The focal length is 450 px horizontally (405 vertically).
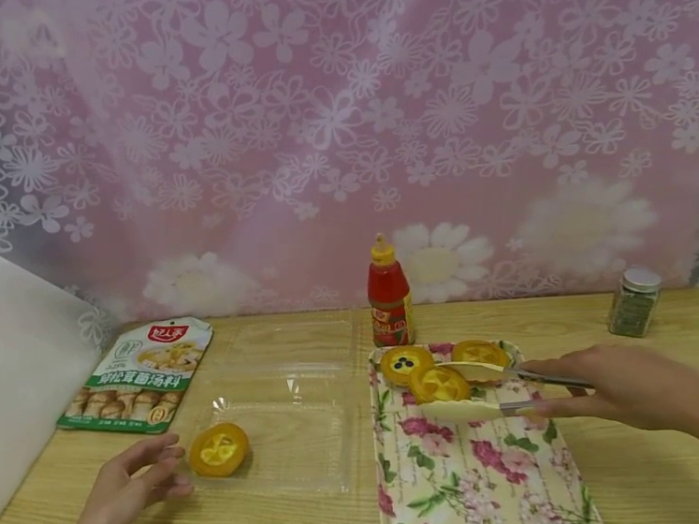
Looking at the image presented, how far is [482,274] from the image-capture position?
753mm

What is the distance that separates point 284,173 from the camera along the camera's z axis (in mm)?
616

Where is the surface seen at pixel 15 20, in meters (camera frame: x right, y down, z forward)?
(-0.371, -0.299, 0.460)

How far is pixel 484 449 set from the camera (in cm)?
55.1

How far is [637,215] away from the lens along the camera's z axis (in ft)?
2.203

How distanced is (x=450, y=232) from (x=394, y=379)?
0.818 feet

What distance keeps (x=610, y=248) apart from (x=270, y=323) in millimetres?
550

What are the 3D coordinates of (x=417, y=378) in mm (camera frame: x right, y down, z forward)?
(77, 150, 537)

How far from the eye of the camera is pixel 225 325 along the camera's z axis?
0.785 meters

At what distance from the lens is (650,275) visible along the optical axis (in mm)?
637

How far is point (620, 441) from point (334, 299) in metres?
0.433

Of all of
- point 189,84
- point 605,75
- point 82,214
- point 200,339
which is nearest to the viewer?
point 189,84

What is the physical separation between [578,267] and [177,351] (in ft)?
2.159

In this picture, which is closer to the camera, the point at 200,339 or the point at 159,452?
the point at 159,452

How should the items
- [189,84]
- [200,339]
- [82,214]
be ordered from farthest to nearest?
[200,339]
[82,214]
[189,84]

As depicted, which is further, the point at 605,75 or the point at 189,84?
the point at 605,75

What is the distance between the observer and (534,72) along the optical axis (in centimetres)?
53.3

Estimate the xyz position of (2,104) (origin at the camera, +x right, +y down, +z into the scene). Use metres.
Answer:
(-0.420, -0.212, 0.502)

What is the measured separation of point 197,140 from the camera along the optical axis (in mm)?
546

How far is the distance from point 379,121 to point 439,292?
13.77 inches

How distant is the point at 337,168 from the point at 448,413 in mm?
354

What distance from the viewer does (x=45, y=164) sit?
553 millimetres
